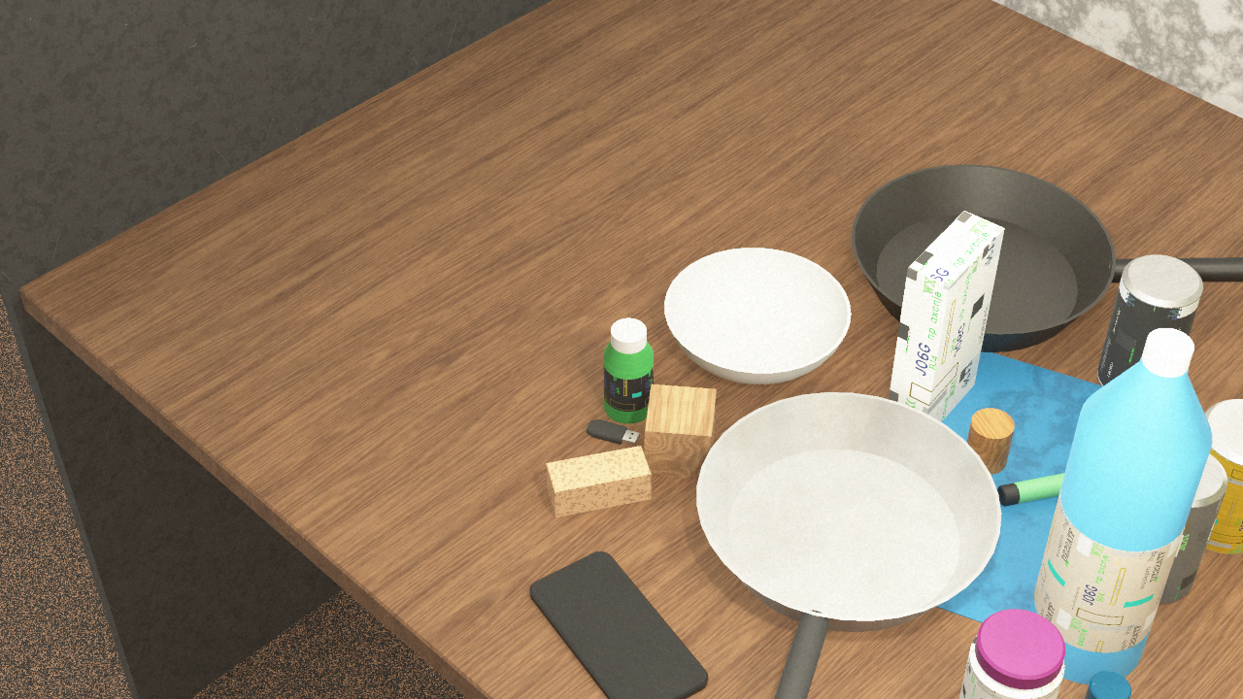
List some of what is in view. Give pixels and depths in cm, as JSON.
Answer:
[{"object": "can", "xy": [1148, 309], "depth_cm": 146.3}, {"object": "bottle", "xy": [627, 372], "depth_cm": 148.2}]

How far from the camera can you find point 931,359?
4.726ft

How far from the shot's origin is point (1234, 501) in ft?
4.505

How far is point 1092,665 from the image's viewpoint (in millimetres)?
1312

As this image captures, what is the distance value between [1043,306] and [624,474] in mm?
450

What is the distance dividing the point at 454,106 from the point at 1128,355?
2.456 feet

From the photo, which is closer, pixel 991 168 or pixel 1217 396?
pixel 1217 396

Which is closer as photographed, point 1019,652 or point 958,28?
point 1019,652

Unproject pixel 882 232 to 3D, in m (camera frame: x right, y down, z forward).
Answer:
(0.248, -0.111, 1.686)

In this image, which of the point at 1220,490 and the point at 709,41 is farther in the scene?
the point at 709,41

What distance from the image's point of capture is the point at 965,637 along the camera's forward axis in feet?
4.465

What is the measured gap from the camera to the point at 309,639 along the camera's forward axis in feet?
7.307

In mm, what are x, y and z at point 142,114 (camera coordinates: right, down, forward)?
(-448, -220, 1656)

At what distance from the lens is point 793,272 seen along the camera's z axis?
1.616m

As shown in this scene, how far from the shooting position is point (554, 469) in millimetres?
1443

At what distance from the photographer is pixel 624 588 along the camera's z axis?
4.543 ft

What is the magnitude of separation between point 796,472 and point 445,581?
1.006ft

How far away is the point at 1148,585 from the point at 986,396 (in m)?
0.326
